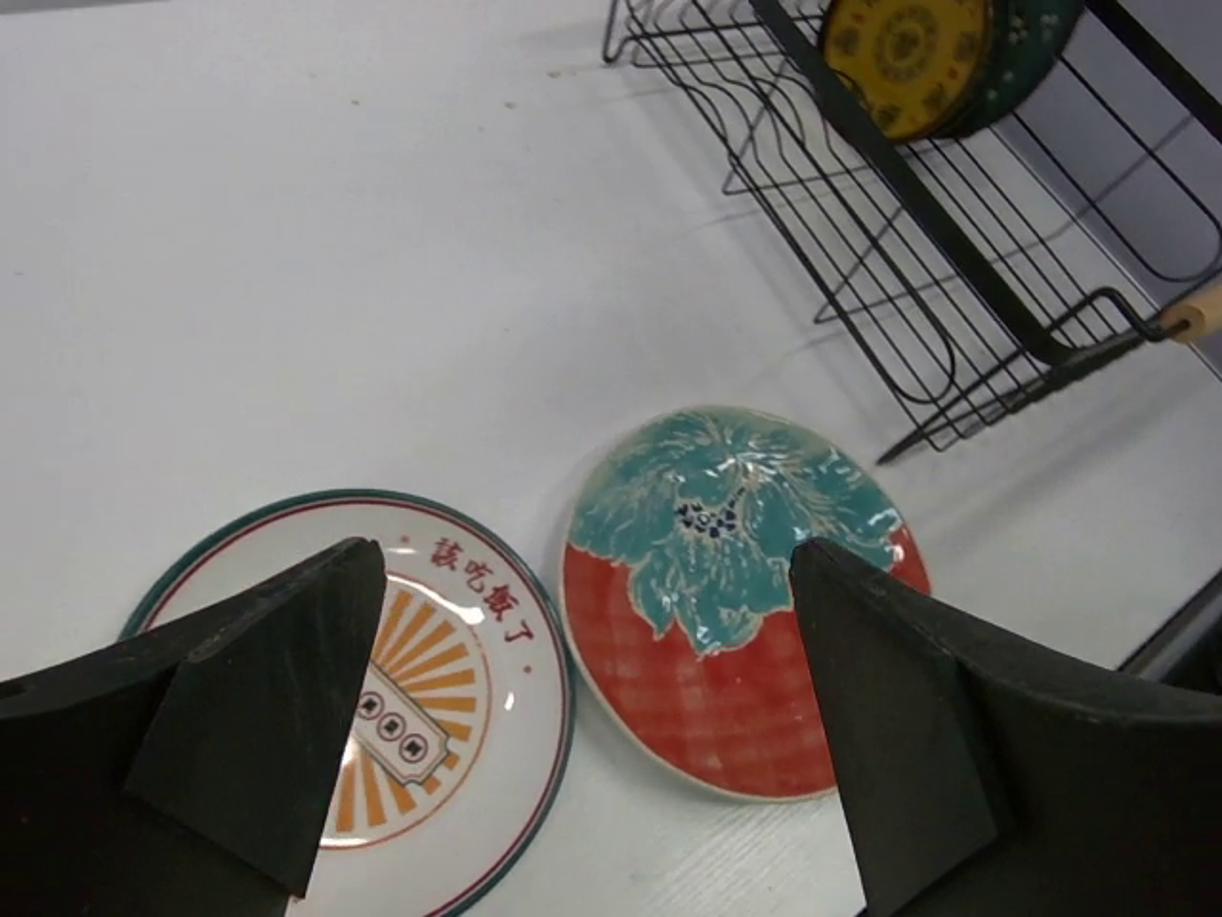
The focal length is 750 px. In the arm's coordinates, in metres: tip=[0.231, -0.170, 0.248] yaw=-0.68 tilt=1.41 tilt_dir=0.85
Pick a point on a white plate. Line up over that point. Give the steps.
White plate: at (455, 753)
Spot straight below the gripper: (482, 742)
Gap right in the picture ~ -0.012 m
Gap up in the picture ~ -0.004 m
Picture right, in the arm's axes = (cos(yaw), sin(yaw)) = (cos(-0.68), sin(-0.68)) = (0.778, -0.629)
Picture up, in the arm's axes = (-sin(yaw), cos(yaw)) = (0.629, 0.778)
Move = gap right * picture right + gap up * picture up = -0.012 * (0.778, -0.629) + (-0.004) * (0.629, 0.778) = (-0.012, 0.004) m
Goal = tip + move = (0.231, -0.170) + (-0.012, 0.004) = (0.219, -0.166) m
Distance to move = sqrt((-0.012)**2 + 0.004**2) = 0.013 m
Lined up before moving (within 0.02 m)? 0.013 < 0.02, so yes
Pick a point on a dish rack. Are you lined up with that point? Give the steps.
Dish rack: at (978, 262)
Spot straight below the gripper: (482, 742)
Gap right in the picture ~ 0.209 m
Gap up in the picture ~ 0.208 m
Picture right, in the arm's axes = (cos(yaw), sin(yaw)) = (cos(-0.68), sin(-0.68)) = (0.778, -0.629)
Picture up, in the arm's axes = (-sin(yaw), cos(yaw)) = (0.629, 0.778)
Move = gap right * picture right + gap up * picture up = 0.209 * (0.778, -0.629) + 0.208 * (0.629, 0.778) = (0.293, 0.030) m
Goal = tip + move = (0.231, -0.170) + (0.293, 0.030) = (0.524, -0.140) m
Distance to move = sqrt(0.293**2 + 0.030**2) = 0.295 m
Lined up (within 0.02 m)? 0.295 >= 0.02, so no
